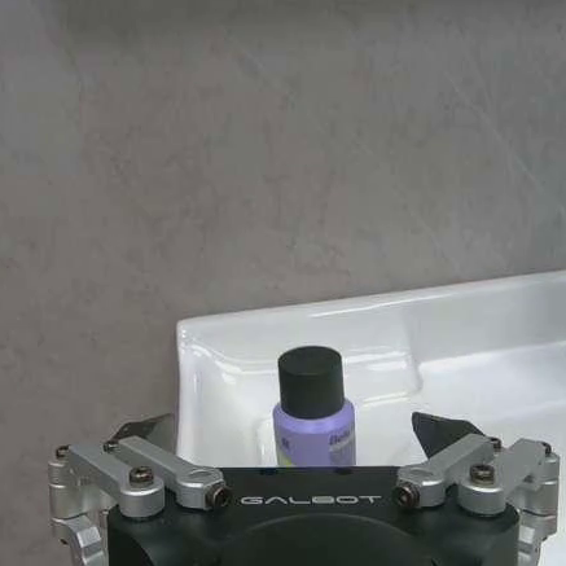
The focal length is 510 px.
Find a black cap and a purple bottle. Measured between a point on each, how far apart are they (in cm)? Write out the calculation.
Black cap: at (310, 371), depth ≈ 25.8 cm
Purple bottle: at (312, 412), depth ≈ 26.0 cm
Gap across the image ≈ 2.1 cm
Depth gap = 26.0 − 25.8 = 0.2 cm
Distance = √(gap across the image² + depth gap²) = √(2.1² + 0.2²) = 2.1 cm
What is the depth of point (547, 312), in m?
0.50
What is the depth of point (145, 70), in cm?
40.2
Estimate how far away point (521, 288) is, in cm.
49.5
